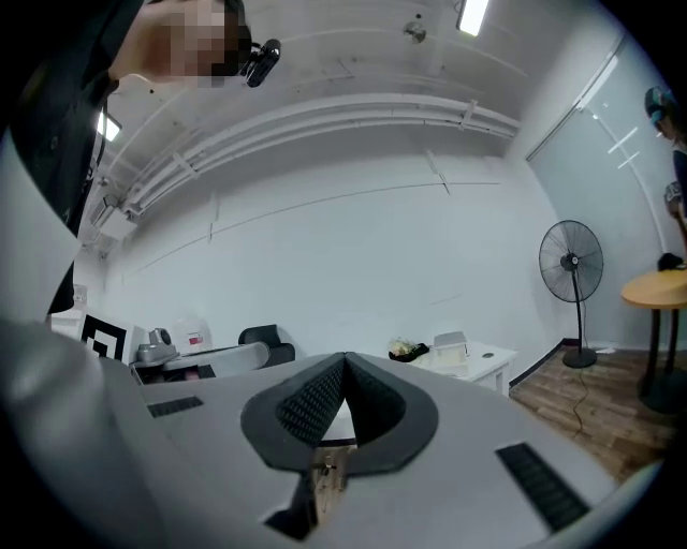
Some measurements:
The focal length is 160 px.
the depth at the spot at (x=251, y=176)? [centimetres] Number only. 159.5
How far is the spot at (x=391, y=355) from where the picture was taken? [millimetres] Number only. 1052
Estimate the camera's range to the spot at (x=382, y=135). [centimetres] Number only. 163.0
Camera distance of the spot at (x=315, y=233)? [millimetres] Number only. 1366
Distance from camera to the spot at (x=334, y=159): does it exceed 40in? Yes
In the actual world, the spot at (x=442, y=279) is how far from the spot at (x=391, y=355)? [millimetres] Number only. 734
